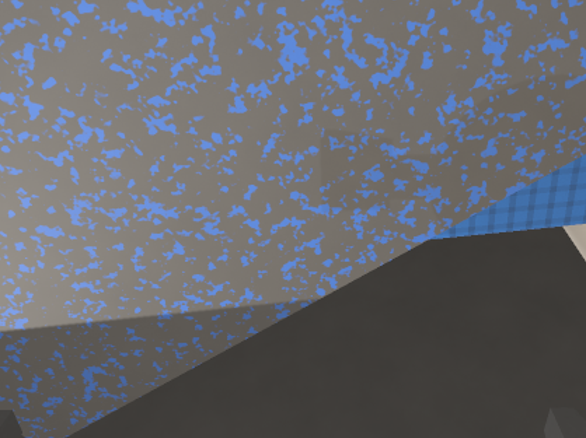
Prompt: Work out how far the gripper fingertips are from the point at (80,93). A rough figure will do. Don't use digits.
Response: Twenty centimetres.

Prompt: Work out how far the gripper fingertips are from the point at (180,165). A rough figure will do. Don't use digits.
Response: Twenty centimetres.

